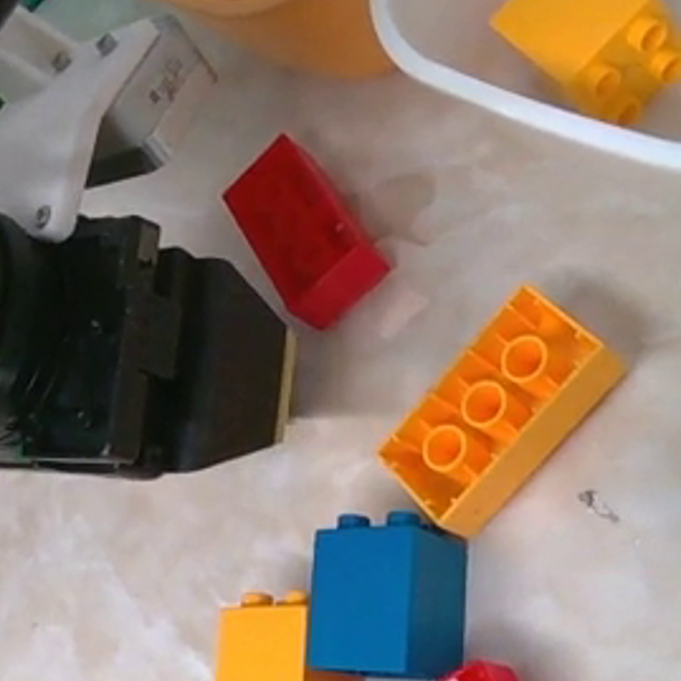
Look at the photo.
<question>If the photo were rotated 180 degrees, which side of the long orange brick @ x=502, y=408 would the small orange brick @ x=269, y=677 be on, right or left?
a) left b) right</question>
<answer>b) right</answer>
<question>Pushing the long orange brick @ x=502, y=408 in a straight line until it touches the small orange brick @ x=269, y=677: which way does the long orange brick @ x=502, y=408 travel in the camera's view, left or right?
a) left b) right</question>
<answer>a) left</answer>
